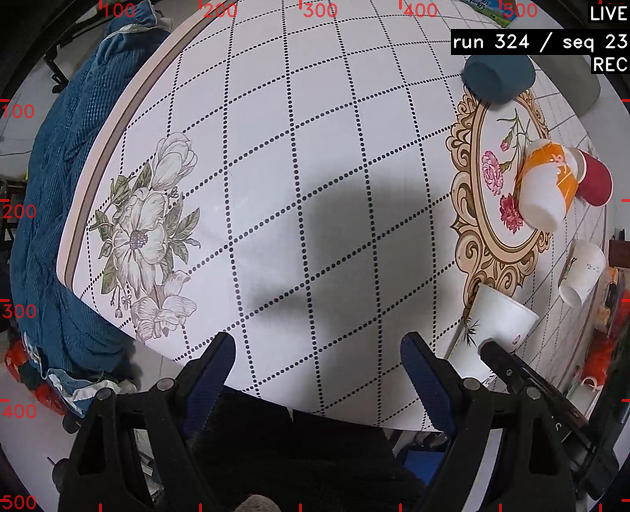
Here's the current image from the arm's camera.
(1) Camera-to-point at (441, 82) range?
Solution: 185 mm.
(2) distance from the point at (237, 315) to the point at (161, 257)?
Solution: 87 mm.
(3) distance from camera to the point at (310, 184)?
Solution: 189 mm.
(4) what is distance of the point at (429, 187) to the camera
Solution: 197 mm.
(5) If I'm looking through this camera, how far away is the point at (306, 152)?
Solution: 185 mm.
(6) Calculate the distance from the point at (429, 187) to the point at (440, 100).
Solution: 109 mm.
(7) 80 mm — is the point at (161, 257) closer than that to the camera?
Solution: No.
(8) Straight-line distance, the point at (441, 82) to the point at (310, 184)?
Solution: 204 mm.
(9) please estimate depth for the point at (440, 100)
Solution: 188 mm.
